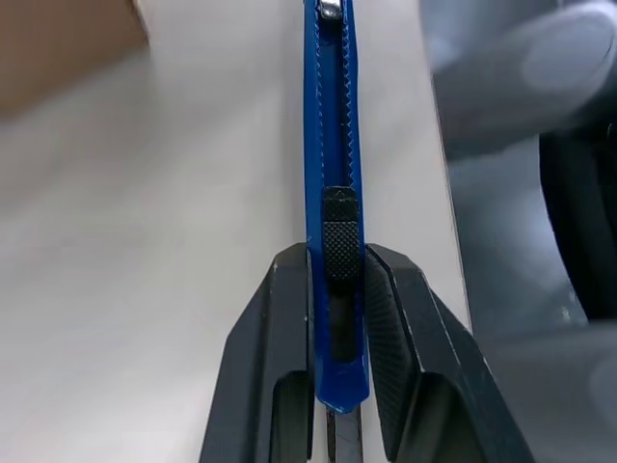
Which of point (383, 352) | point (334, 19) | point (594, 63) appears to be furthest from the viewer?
point (594, 63)

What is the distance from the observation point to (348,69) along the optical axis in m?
0.11

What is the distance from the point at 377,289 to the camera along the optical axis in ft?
0.26

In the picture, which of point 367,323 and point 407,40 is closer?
point 367,323

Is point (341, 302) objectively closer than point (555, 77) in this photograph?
Yes

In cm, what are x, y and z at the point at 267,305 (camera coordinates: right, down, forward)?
(-0.7, 1.3, 6.9)

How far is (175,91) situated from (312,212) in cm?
7.1

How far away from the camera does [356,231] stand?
3.68 inches

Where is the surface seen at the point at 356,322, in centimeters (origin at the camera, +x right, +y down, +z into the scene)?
(1.1, 2.1, 9.0)

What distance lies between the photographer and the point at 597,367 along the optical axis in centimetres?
24.0

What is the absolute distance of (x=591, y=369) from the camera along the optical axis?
0.24 meters

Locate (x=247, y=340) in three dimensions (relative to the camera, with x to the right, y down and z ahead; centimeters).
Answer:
(-1.0, 1.9, 6.5)

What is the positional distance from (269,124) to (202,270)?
5.1cm

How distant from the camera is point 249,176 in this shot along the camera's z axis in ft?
0.39

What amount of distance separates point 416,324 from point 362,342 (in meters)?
0.03

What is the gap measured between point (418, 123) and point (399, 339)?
0.09 metres

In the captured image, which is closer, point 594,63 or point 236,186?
point 236,186

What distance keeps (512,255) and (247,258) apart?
2.768 feet

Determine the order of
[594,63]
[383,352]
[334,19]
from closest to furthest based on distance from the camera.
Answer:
[383,352], [334,19], [594,63]

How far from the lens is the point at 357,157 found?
10.2cm

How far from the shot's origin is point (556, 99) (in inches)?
10.78

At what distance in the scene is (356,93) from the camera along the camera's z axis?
10.7cm

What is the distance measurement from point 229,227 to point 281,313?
0.05 meters
